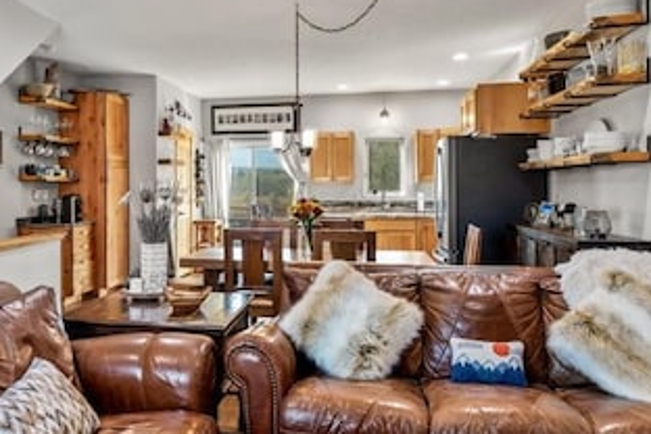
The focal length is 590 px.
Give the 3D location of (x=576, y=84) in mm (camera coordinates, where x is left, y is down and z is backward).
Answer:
(-1434, -789, -3734)

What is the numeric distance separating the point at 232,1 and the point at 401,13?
1.37 m

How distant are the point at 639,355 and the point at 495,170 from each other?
8.29 feet

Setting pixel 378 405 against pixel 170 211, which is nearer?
pixel 378 405

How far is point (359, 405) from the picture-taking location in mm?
2338

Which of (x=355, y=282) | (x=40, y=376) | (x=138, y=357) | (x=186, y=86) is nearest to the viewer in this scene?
(x=40, y=376)

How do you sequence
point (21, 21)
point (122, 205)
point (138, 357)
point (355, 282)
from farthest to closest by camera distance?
point (122, 205) > point (21, 21) > point (355, 282) > point (138, 357)

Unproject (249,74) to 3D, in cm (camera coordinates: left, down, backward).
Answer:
(97, -175, -707)

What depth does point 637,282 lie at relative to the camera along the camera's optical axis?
8.73 feet

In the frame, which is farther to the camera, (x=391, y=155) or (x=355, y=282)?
(x=391, y=155)

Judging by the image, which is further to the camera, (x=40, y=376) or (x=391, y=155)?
(x=391, y=155)

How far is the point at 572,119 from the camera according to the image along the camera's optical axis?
181 inches

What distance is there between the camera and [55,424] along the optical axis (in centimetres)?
166

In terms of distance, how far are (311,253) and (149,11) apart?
7.39ft

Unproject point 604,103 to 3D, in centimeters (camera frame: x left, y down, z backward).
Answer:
(-171, -73, -405)

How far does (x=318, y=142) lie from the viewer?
881cm

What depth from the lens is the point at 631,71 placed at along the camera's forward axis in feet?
11.3

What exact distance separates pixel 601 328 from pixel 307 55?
13.8 feet

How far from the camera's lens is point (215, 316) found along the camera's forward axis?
9.42 feet

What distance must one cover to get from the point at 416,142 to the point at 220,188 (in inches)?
122

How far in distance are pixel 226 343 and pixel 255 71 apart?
16.3 ft

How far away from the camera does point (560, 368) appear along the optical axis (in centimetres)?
280

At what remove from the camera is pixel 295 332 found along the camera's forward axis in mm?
2661
